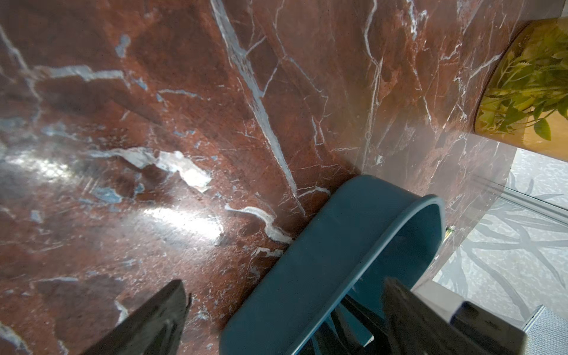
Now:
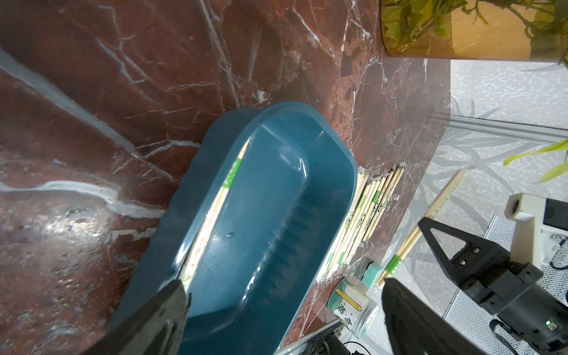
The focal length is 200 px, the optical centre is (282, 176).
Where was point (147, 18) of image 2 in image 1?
[341, 103]
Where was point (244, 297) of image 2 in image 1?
hidden
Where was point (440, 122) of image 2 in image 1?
[494, 192]
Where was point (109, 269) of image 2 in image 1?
[244, 276]
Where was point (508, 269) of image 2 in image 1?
out of view
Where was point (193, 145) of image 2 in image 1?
[326, 192]
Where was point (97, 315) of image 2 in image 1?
[222, 309]
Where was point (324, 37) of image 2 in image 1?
[435, 118]
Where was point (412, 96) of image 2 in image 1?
[479, 168]
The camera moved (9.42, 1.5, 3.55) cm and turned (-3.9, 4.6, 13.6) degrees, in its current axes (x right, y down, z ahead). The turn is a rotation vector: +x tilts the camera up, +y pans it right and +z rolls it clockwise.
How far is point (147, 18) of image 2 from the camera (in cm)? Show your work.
Same point in image 1: (341, 103)
Lens distortion: small, but non-square pixels can throw off triangulation
Depth ≈ 11.2 cm
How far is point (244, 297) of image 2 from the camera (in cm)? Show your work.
Same point in image 1: hidden, so can't triangulate
Depth ≈ 24.3 cm
